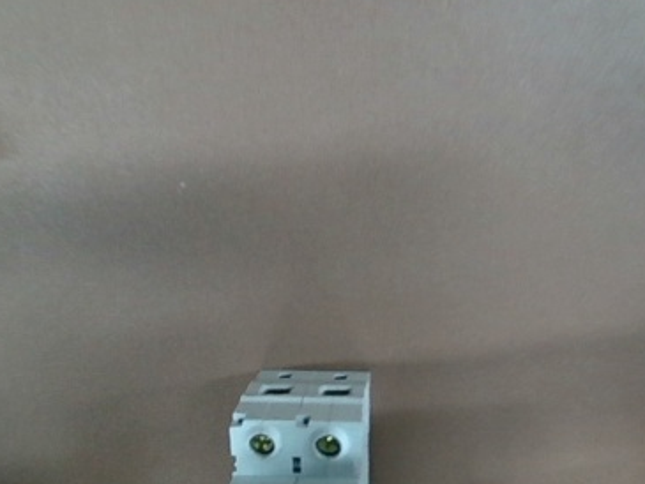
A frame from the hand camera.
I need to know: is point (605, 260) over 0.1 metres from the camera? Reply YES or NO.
YES

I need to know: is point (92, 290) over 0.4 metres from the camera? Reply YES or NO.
NO

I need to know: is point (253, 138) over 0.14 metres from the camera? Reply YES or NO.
YES

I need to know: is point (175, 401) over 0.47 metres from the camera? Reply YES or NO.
NO

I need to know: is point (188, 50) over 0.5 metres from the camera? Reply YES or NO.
NO

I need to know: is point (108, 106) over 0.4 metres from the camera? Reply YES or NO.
NO

